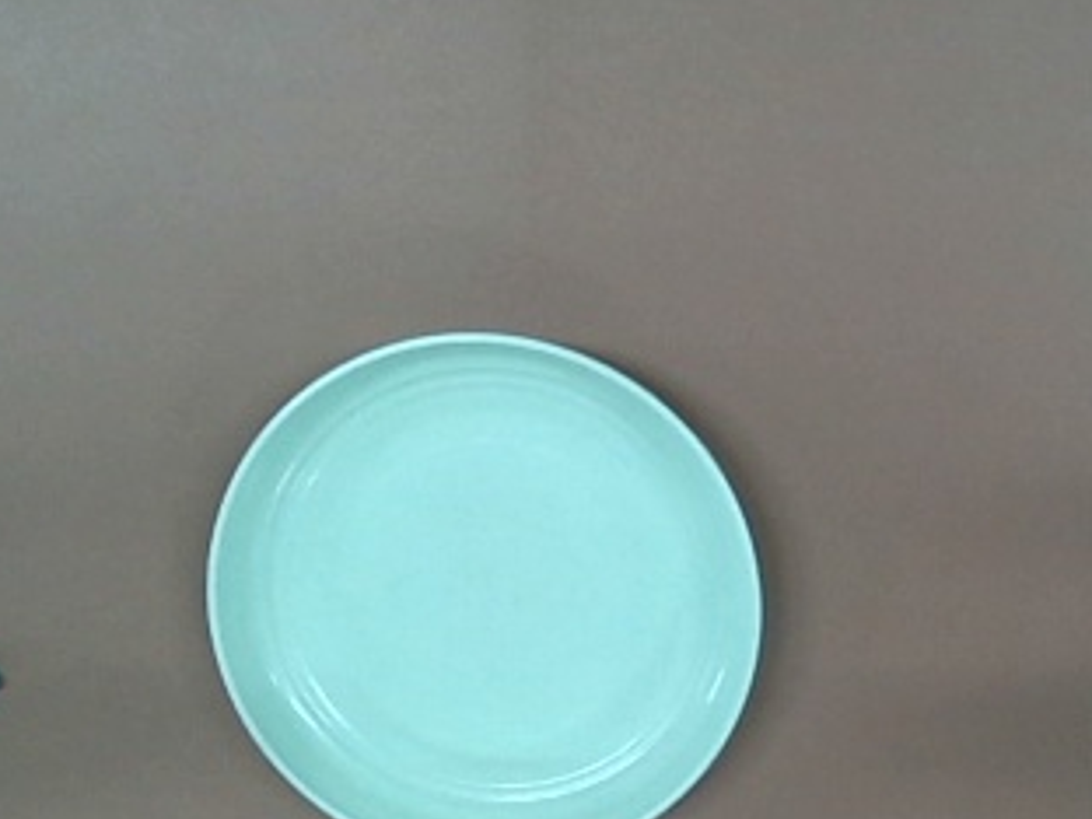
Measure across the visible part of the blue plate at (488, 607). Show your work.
Real span ≈ 19.8 cm
Edges: (235, 475), (733, 724)
Span in pixels = √((733 − 235)² + (724 − 475)²) = 557 px
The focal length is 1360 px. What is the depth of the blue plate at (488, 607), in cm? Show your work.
Depth = focal length × real span ÷ span in pixels = 1360 × 19.8 ÷ 557 = 48.3 cm
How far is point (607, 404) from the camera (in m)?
0.476
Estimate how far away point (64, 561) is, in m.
0.510
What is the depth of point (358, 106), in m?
0.471
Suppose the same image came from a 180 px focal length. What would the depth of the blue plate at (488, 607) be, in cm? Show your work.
Depth = focal length × real span ÷ span in pixels = 180 × 19.8 ÷ 557 = 6.4 cm
